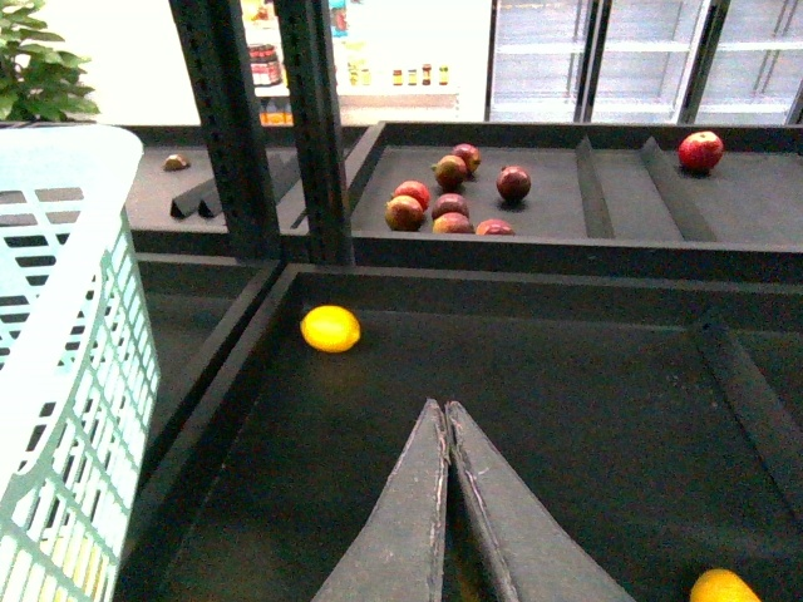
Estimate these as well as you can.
1. the small yellow lemon located at (330, 326), width
approx. 0.09 m
2. I'd like the distance from the camera to the red fruit located at (700, 151).
approx. 1.26 m
3. Where along the depth axis is the black post located at (321, 100), counting from the camera?
approx. 0.74 m
